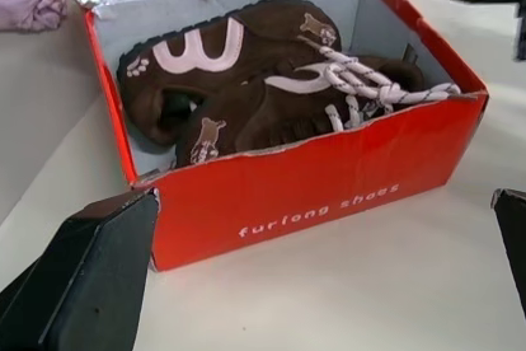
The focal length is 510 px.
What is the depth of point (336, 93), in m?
0.263
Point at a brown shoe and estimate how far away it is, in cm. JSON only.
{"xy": [169, 73], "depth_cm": 27.4}
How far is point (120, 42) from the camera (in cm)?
29.4
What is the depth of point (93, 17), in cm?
27.9
